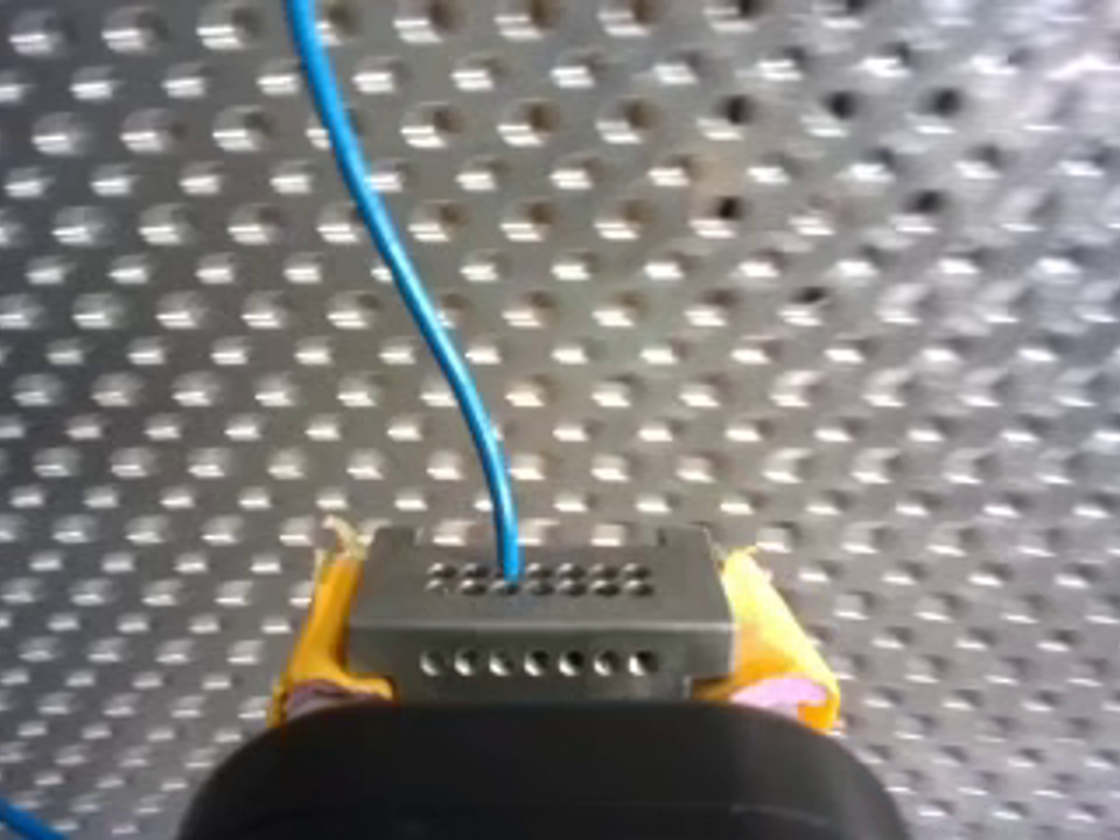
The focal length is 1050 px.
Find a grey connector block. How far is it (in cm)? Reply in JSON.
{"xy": [607, 628], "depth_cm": 11.1}
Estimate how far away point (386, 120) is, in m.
0.22
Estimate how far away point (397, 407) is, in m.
0.25
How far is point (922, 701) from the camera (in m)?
0.28
